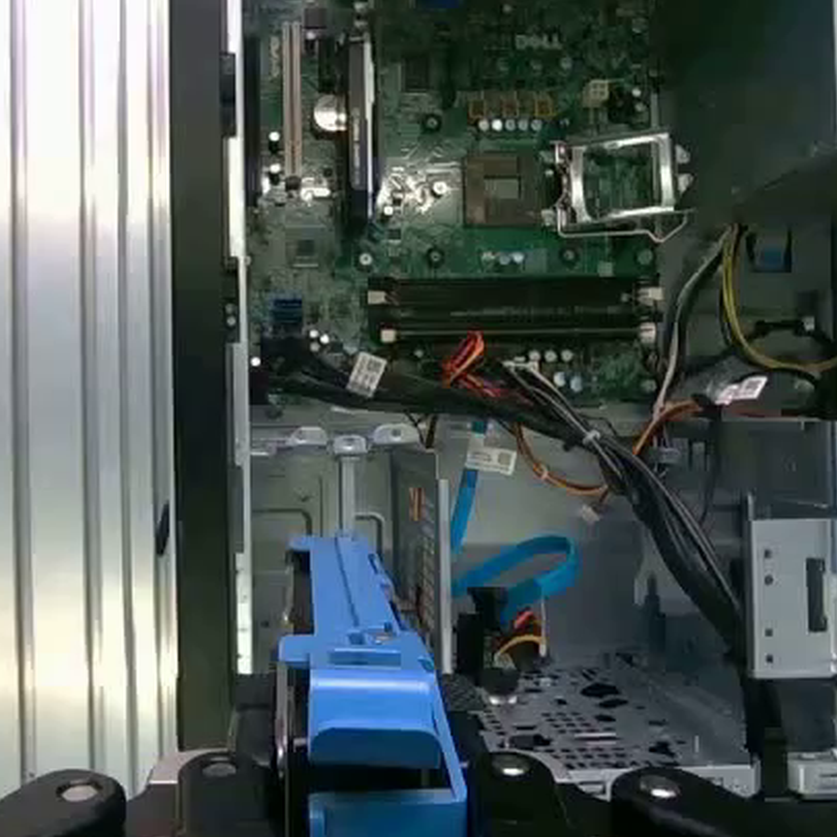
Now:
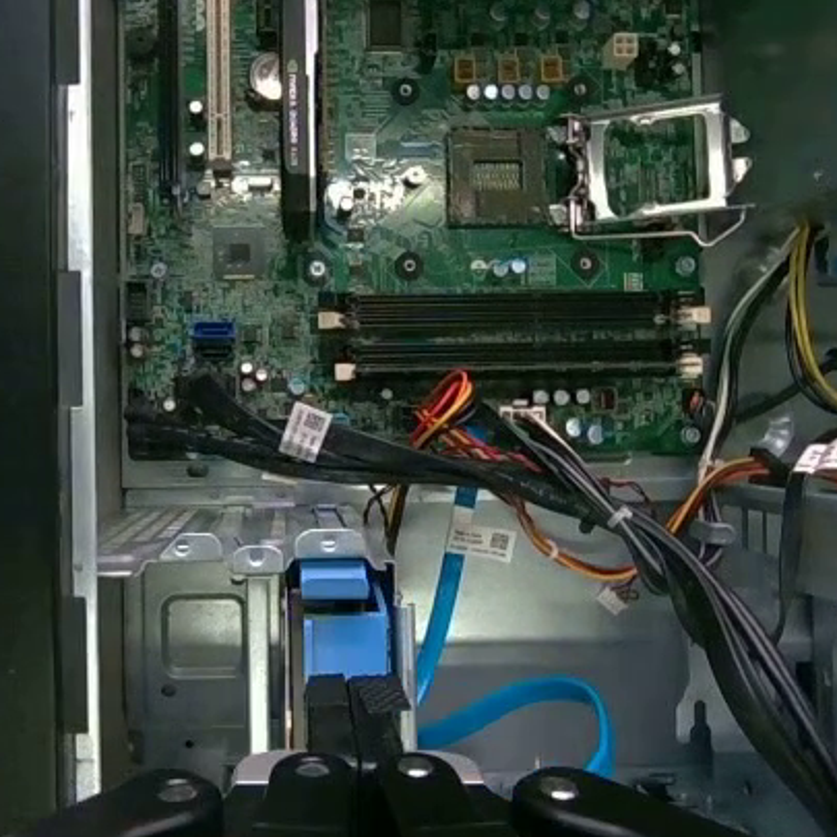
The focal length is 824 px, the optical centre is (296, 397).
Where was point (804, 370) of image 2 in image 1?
[732, 335]
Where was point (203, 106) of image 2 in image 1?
[280, 136]
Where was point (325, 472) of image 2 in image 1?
[379, 404]
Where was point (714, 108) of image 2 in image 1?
[664, 137]
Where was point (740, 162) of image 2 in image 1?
[684, 177]
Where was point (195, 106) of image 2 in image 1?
[273, 136]
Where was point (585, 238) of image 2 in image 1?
[569, 236]
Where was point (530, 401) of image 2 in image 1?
[526, 359]
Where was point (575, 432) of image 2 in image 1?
[561, 383]
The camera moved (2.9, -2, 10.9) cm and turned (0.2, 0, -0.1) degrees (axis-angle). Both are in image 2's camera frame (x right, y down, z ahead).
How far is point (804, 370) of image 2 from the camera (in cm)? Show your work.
In image 1: (732, 335)
Lens distortion: small
With the camera's turn undone = (732, 335) rotated by (-0.2, 0, 0.1) degrees = (732, 339)
Shift in x = 732 − 804 = -72 px
Pixels from centre = 732 − 296 = 436 px
Depth = (focal length × move right − pixels from centre × move ahead) ÷ shift = (824 × 2.9 − 436 × 10.9) ÷ (-72) = (2389.6 − 4752.4) ÷ (-72) = -2362.8 ÷ (-72) = 32.8 cm
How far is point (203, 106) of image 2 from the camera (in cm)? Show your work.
In image 1: (280, 136)
Lens distortion: small
With the camera's turn undone = (280, 136) rotated by (-0.2, 0, 0.1) degrees = (280, 139)
Shift in x = 280 − 203 = 77 px
Pixels from centre = 280 − 296 = -16 px
Depth = (focal length × move right − pixels from centre × move ahead) ÷ shift = (824 × 2.9 − (-16) × 10.9) ÷ 77 = (2389.6 − (-174.4)) ÷ 77 = 2564 ÷ 77 = 33.3 cm
